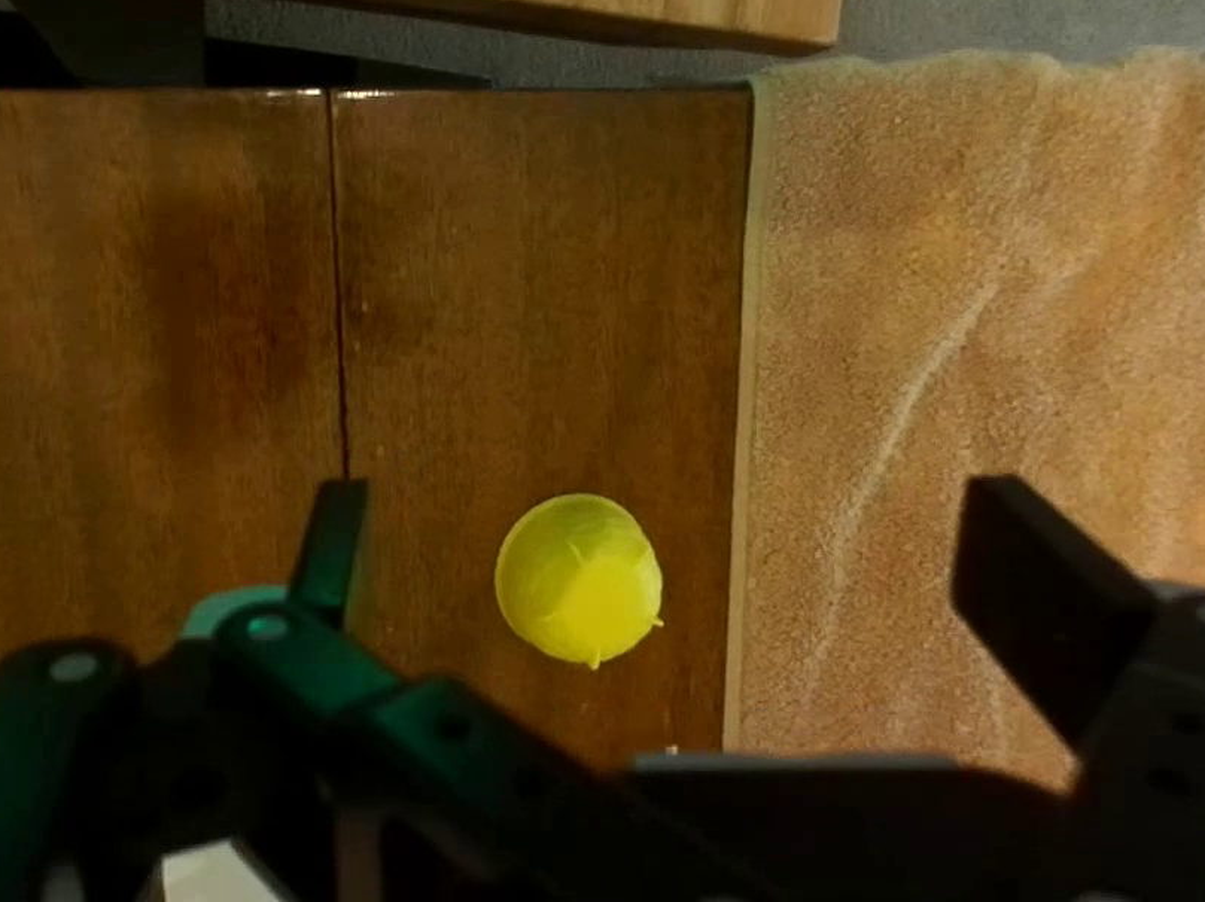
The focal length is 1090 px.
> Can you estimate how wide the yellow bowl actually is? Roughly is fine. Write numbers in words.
sixty millimetres
